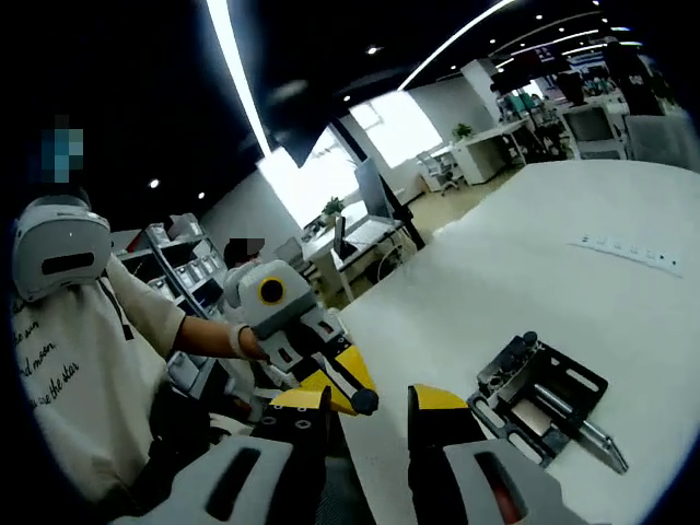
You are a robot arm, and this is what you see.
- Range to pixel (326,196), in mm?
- Approximately 4178mm.
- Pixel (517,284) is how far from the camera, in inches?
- It's 14.7in away.
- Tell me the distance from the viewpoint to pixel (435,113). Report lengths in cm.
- I'd say 405.7cm.
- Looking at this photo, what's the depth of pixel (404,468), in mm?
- The depth is 224mm.
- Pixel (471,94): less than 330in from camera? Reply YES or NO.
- YES
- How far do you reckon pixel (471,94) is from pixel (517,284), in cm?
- Best guess: 620.8cm.
